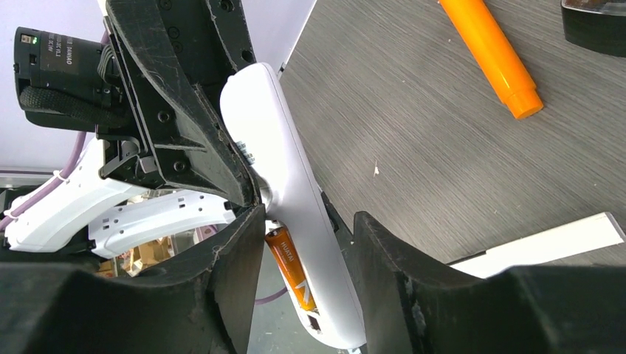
**Question:** I want the one farther from the camera, the spot at pixel <25, 240> or the orange battery at <291, 273>.
**Answer:** the spot at pixel <25, 240>

**Question:** What is the depth value of the spot at pixel <28, 202>? Round it.
**Answer:** about 35 cm

**Question:** depth from camera for the spot at pixel <520, 74>
Round it.
**Answer:** about 30 cm

**Question:** From this vantage point, how far off is the spot at pixel <388, 172>? Round it.
**Answer:** about 44 cm

**Question:** Do you think the spot at pixel <218, 108> or the spot at pixel <475, 162> is closer to the camera?
**Answer:** the spot at pixel <218, 108>

**Question:** dist the orange battery at <291, 273> to the spot at pixel <218, 108>? Round it.
**Answer:** about 11 cm

